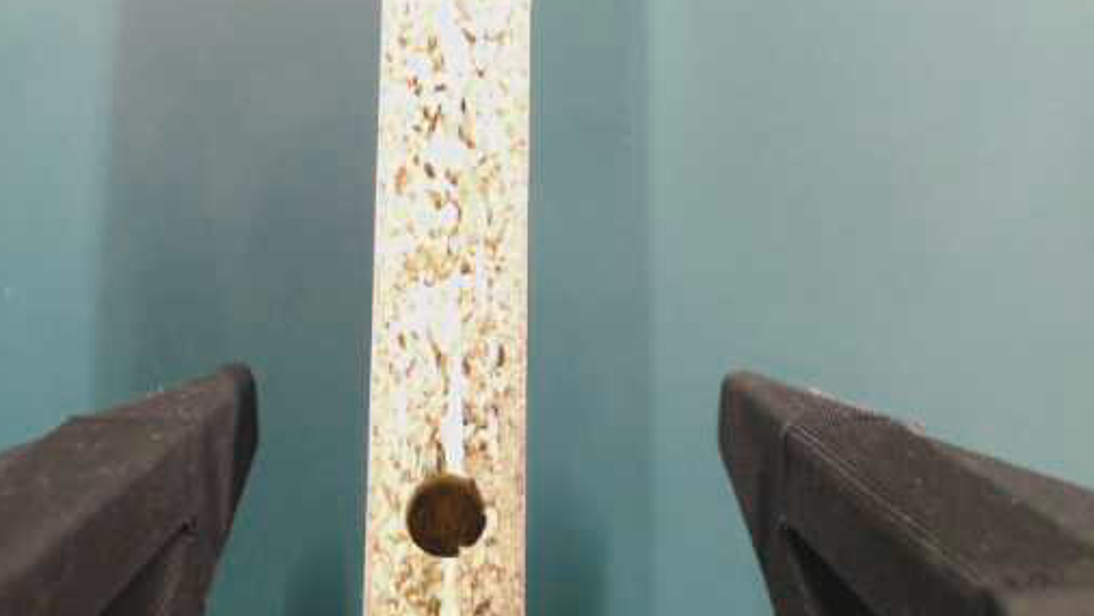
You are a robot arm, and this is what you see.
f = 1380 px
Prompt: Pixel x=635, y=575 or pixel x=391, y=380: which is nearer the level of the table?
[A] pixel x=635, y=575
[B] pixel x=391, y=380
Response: A

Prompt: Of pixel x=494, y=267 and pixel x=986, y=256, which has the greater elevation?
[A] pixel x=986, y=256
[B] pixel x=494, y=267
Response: B

